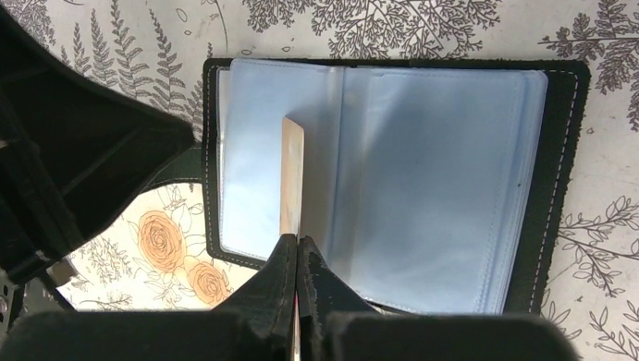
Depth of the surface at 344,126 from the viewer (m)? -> 0.165
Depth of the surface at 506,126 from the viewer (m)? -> 0.138
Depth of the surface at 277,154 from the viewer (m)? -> 0.181
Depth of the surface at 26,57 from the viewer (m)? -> 0.117
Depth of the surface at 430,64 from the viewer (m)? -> 0.152
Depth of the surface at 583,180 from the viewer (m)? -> 0.139
